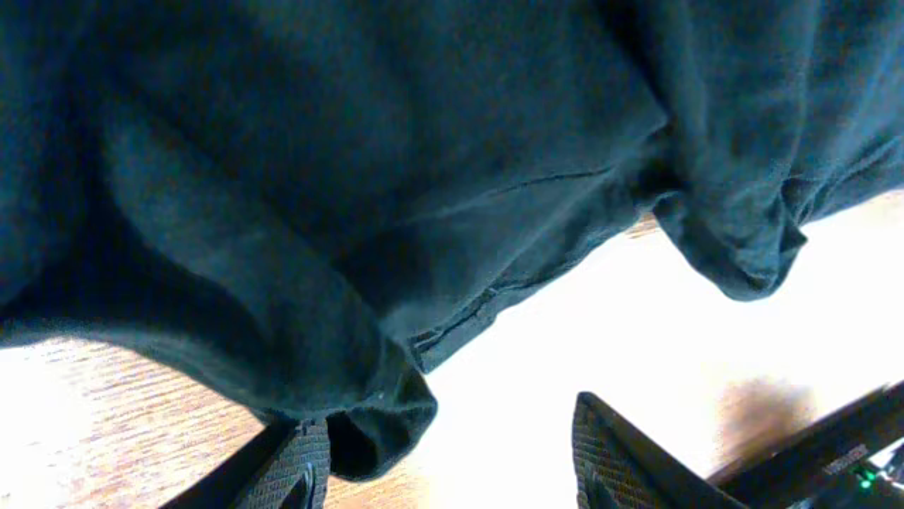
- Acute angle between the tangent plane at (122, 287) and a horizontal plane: 53°
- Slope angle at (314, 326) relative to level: 31°
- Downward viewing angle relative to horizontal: 53°
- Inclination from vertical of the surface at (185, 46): 86°
